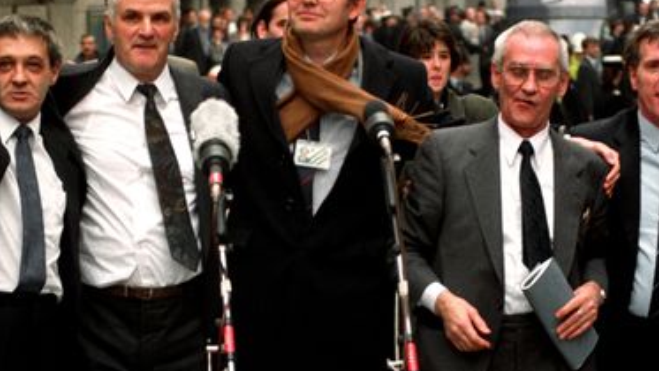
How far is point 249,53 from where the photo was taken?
24.9 feet

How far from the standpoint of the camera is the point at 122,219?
295 inches

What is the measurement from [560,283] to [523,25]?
824 mm

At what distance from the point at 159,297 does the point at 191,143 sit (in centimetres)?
48

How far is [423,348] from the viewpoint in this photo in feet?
24.2

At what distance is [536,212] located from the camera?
736 centimetres

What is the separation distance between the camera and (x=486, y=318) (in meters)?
7.30

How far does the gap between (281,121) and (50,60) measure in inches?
28.6

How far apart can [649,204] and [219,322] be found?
4.84 ft

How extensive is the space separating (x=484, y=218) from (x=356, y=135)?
1.53 feet

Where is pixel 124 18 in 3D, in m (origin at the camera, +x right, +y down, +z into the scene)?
(-0.63, -0.51, 7.55)

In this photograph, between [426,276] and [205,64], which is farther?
[205,64]

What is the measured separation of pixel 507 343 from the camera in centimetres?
730

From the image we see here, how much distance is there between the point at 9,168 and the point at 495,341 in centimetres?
155

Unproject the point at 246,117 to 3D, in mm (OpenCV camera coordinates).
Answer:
(-253, -207, 7480)

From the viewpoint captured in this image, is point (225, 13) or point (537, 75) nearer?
point (537, 75)

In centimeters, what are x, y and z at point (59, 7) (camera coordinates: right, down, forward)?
(-380, -250, 3456)

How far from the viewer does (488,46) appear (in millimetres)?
42603

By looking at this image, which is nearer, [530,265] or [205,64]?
[530,265]

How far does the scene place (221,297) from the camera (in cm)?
714

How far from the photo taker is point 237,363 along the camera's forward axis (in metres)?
7.43
